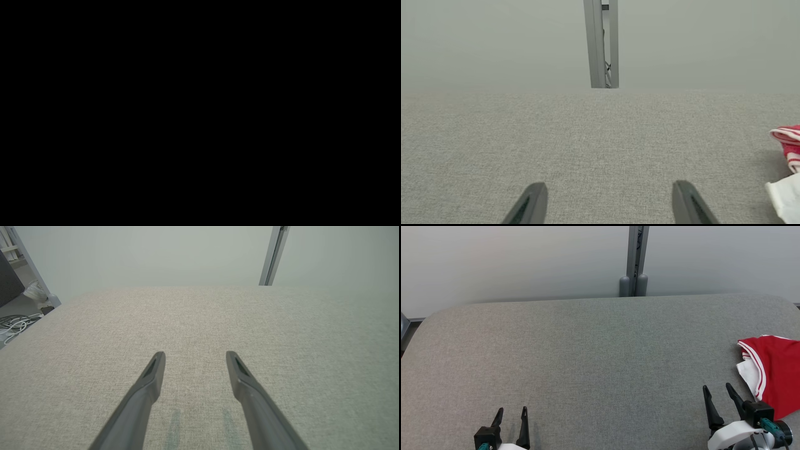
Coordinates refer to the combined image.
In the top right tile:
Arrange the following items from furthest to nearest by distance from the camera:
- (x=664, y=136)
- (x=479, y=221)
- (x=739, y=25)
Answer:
(x=739, y=25) > (x=664, y=136) > (x=479, y=221)

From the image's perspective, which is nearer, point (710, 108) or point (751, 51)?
point (710, 108)

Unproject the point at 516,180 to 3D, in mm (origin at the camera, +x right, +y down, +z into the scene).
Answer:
(-70, 56, 251)

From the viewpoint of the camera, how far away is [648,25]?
0.675m

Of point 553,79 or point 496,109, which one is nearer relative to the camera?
point 496,109

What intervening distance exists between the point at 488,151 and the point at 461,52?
510mm

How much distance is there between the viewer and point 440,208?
228 millimetres

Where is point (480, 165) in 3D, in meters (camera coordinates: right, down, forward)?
(-0.108, 0.048, 0.276)

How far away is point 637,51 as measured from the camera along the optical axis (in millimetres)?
699

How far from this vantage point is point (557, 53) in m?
0.713

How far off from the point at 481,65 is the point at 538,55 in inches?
5.48

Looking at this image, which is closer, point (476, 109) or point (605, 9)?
point (476, 109)

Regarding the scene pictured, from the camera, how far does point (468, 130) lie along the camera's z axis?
335 mm

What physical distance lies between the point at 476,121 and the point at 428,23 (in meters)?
0.471

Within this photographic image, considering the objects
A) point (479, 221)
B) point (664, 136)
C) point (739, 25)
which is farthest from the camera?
point (739, 25)

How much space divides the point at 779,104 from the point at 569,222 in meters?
0.284

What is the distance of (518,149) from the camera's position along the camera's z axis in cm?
29.5

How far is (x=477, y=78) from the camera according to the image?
752 mm

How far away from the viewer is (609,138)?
302mm

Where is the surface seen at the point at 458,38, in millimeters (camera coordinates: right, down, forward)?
(-312, -160, 720)

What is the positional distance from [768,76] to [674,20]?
232 millimetres

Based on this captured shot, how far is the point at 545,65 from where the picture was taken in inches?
28.56

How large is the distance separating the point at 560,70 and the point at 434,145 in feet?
1.441
